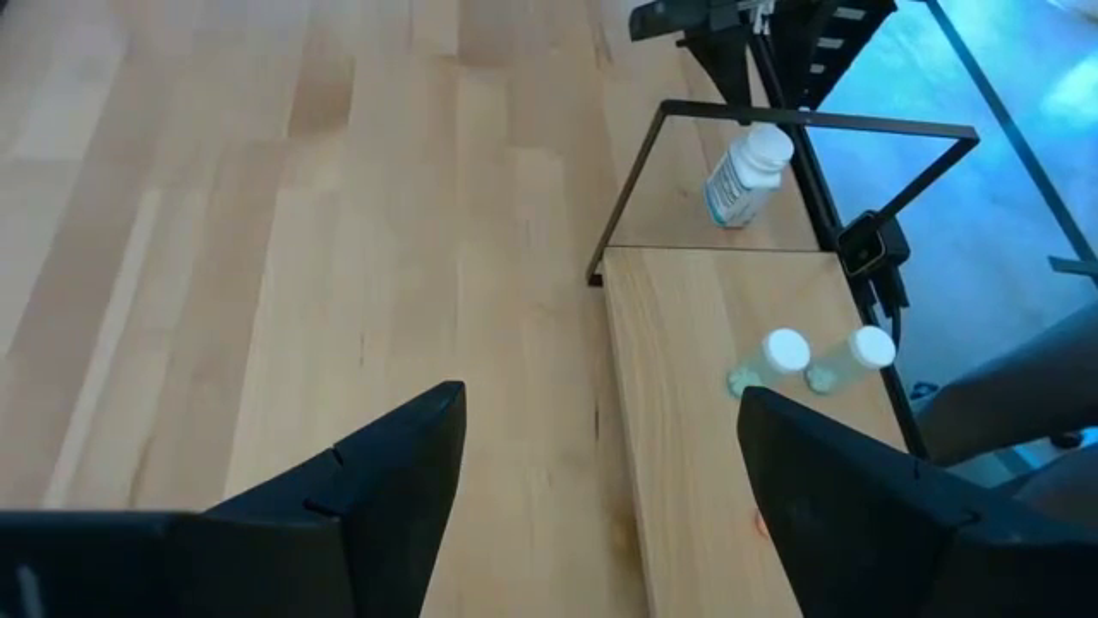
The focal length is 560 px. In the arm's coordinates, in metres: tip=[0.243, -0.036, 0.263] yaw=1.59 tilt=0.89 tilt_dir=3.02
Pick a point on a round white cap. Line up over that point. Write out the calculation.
Round white cap: pixel (786, 352)
Spot straight below the gripper: (495, 565)
Error right in the picture ~ 0.155 m
Error up in the picture ~ 0.105 m
Picture right, in the arm's axes = (cos(yaw), sin(yaw)) = (cos(1.59), sin(1.59)) = (-0.019, 1.000)
Picture up, in the arm's axes = (-sin(yaw), cos(yaw)) = (-1.000, -0.019)
Move = error right * picture right + error up * picture up = 0.155 * (-0.019, 1.000) + 0.105 * (-1.000, -0.019) = (-0.108, 0.153) m
New position = tip + move = (0.243, -0.036) + (-0.108, 0.153) = (0.135, 0.117) m
Distance to move = sqrt((-0.108)**2 + 0.153**2) = 0.187 m
Already lined up (within 0.02 m)? 0.187 >= 0.02, so no
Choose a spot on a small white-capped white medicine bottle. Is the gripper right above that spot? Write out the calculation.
Small white-capped white medicine bottle: pixel (860, 354)
Spot straight below the gripper: (495, 565)
Error right in the picture ~ 0.207 m
Error up in the picture ~ 0.110 m
Picture right, in the arm's axes = (cos(yaw), sin(yaw)) = (cos(1.59), sin(1.59)) = (-0.019, 1.000)
Picture up, in the arm's axes = (-sin(yaw), cos(yaw)) = (-1.000, -0.019)
Move = error right * picture right + error up * picture up = 0.207 * (-0.019, 1.000) + 0.110 * (-1.000, -0.019) = (-0.114, 0.205) m
New position = tip + move = (0.243, -0.036) + (-0.114, 0.205) = (0.129, 0.169) m
Distance to move = sqrt((-0.114)**2 + 0.205**2) = 0.235 m
Lined up (within 0.02 m)? 0.235 >= 0.02, so no
